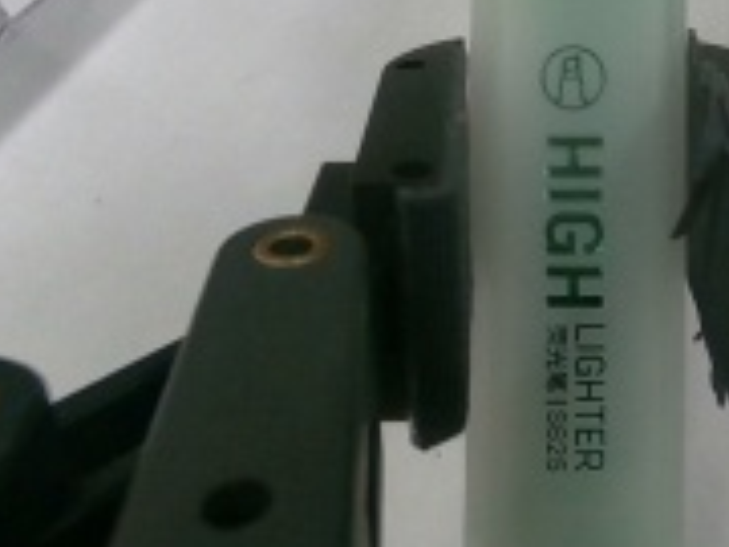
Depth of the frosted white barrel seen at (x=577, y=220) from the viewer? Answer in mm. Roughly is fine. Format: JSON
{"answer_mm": 90}

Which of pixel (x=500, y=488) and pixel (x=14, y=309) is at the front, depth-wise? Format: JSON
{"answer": "pixel (x=500, y=488)"}

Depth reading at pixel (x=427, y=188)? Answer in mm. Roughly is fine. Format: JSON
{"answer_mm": 78}

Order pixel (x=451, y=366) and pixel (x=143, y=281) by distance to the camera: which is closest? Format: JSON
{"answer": "pixel (x=451, y=366)"}

